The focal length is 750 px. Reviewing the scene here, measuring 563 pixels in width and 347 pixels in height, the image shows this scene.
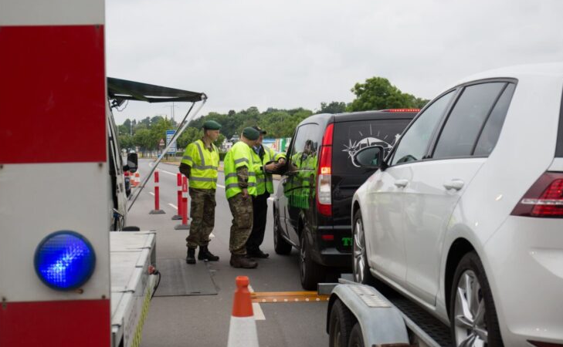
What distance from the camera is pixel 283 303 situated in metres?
7.94

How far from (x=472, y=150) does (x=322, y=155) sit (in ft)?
14.5

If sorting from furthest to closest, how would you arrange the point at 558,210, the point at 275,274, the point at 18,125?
the point at 275,274 > the point at 558,210 > the point at 18,125

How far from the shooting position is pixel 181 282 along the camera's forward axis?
9136 millimetres

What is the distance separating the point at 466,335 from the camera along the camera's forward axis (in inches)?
132

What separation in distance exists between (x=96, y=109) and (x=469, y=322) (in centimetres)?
194

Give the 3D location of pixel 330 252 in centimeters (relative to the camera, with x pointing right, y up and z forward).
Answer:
(51, -83, 788)

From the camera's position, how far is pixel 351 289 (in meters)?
4.53

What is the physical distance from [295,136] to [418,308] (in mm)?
5695

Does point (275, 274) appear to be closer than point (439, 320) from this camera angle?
No

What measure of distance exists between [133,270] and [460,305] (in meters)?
1.94

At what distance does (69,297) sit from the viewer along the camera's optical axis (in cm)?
220

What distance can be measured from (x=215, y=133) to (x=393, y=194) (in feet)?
19.9

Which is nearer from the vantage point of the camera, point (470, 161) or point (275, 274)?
point (470, 161)

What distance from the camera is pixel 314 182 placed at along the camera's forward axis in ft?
26.4

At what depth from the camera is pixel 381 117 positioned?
8.05 metres

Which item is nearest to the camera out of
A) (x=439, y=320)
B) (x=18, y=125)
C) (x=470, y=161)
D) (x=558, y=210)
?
(x=18, y=125)

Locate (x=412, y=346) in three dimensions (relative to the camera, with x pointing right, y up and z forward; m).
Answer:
(0.63, -0.84, 3.66)

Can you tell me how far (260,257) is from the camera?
11391 millimetres

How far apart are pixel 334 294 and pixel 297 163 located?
15.2 ft

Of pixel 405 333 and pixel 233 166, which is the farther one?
pixel 233 166

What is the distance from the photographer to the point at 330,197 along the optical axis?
7.88 meters

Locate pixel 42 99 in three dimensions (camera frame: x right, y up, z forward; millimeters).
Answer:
(-674, 208, 2132)
